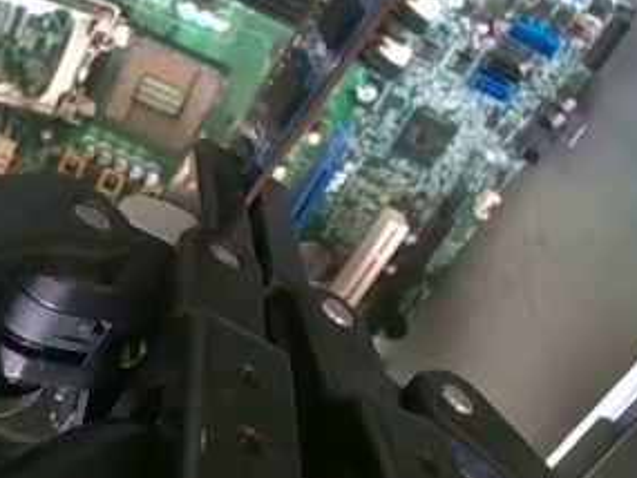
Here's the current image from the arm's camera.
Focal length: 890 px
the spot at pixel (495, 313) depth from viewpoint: 0.386 m.
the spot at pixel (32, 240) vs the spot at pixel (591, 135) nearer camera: The spot at pixel (32, 240).
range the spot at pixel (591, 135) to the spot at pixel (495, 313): 0.083 m.
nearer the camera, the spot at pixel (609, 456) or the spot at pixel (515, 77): The spot at pixel (609, 456).
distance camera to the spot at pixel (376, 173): 0.395 m.
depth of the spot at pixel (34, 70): 0.349 m.
